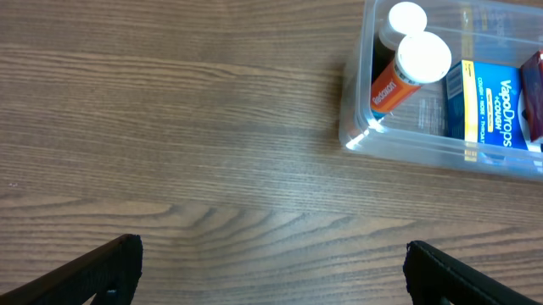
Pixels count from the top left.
- you need to point at the white cap at (422, 54) - up or down in your camera picture?
- Up
- What's the z-distance of the white cap at (422, 54) from the camera (inches)? Don't use digits.
- Seven inches
- Looking at this frame, should the TCP go left to align with the white cap at (422, 54)?
- No
